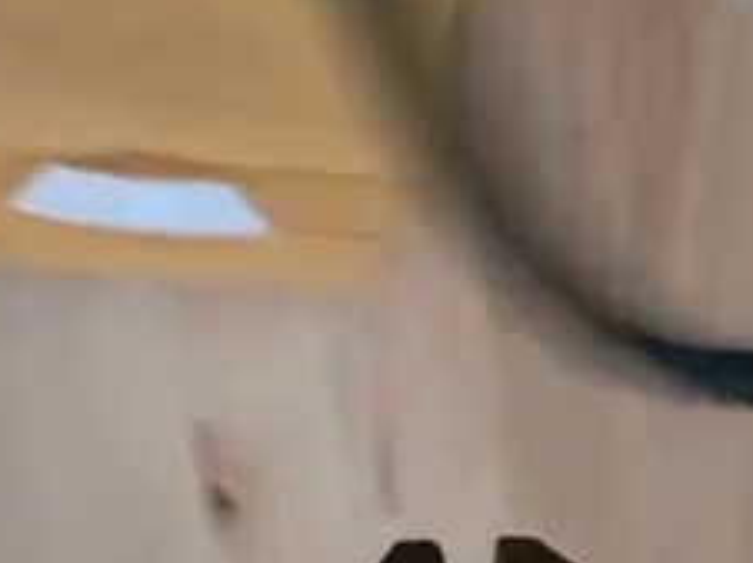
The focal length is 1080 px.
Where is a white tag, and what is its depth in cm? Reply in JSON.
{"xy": [84, 198], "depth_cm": 30.6}
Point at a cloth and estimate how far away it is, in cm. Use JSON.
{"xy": [48, 1], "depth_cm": 29.3}
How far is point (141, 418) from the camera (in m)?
0.322
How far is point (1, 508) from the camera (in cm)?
32.7
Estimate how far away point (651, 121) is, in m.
0.304
